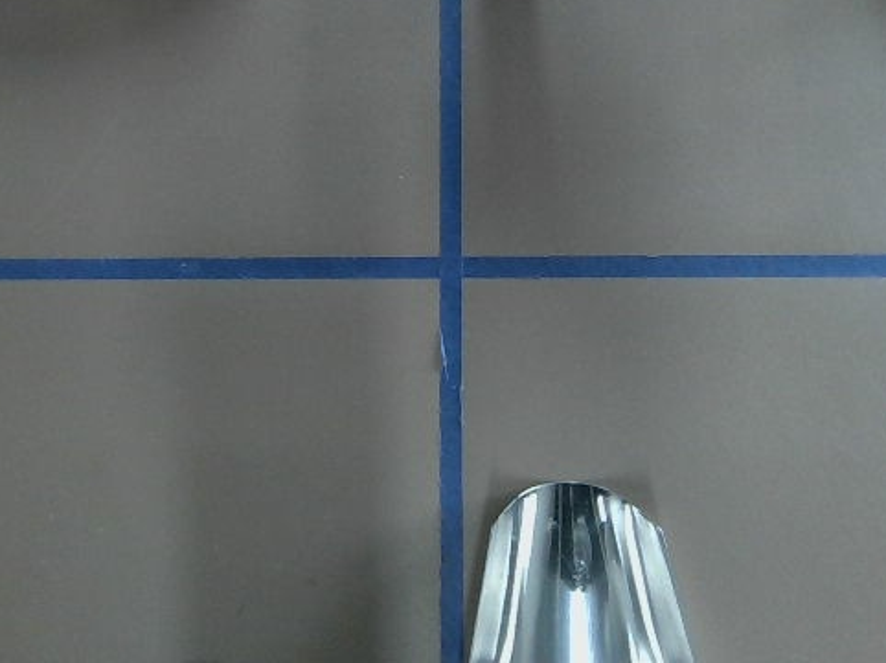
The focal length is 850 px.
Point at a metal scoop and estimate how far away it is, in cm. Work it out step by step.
Pixel: (578, 584)
Endpoints: (486, 573), (670, 573)
Apparent size = 670 - 486 = 184 px
Real size ≈ 7.6 cm
Depth = focal length · real size / apparent size = 850 · 7.6 / 184 = 35.1 cm
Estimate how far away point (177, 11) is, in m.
0.406
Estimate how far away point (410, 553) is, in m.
0.373
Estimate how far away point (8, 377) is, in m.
0.392
